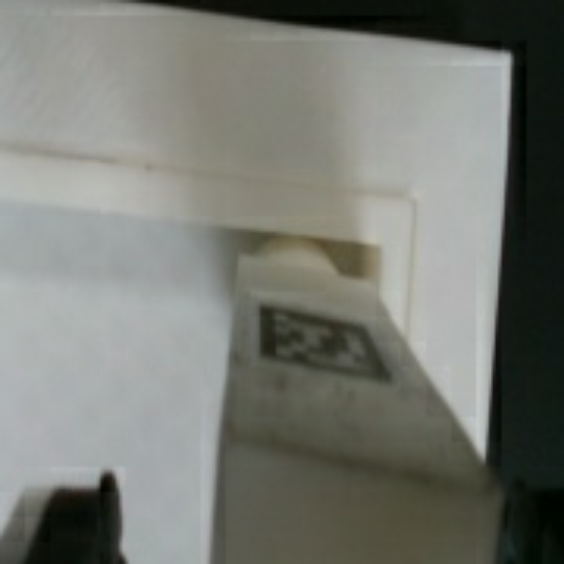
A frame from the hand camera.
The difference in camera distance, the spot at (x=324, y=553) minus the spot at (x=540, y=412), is -95 millimetres.
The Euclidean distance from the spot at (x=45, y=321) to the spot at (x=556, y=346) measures 148 millimetres.
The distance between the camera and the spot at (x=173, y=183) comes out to 113 millimetres.
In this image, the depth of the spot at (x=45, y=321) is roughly 140 millimetres.
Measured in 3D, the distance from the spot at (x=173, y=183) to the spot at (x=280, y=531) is 69 millimetres.
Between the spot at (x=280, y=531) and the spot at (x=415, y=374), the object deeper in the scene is the spot at (x=415, y=374).
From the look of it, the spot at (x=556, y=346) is 148 millimetres from the camera.
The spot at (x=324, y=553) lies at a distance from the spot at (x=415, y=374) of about 29 millimetres.
